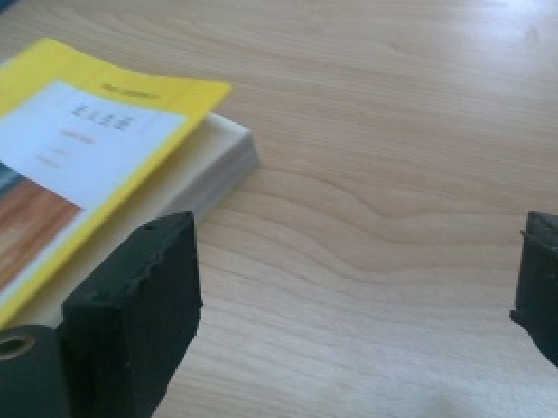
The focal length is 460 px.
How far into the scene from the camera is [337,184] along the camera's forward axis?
188mm

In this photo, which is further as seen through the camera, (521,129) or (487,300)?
(521,129)

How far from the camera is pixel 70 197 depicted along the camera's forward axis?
0.545ft

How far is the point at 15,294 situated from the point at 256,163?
10.0 centimetres

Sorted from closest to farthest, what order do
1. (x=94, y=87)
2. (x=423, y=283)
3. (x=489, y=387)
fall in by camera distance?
(x=489, y=387) < (x=423, y=283) < (x=94, y=87)

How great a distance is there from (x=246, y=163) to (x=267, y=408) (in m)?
0.097

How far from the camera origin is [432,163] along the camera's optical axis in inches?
7.38

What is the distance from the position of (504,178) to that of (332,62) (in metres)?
0.106

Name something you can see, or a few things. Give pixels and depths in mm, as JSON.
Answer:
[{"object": "book", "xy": [7, 182], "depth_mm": 184}]

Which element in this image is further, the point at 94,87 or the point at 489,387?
the point at 94,87

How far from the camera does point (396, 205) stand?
177 millimetres

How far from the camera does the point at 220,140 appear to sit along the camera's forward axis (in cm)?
18.3

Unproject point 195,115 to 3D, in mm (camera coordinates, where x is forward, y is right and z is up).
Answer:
(171, -30, 34)

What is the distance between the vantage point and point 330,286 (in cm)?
16.1

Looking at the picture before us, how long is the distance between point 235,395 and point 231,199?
0.078 m

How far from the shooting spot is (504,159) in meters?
0.183

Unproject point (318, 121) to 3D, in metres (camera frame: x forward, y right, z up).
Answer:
(0.211, 0.018, 0.040)

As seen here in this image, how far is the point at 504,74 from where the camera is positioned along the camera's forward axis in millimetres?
214
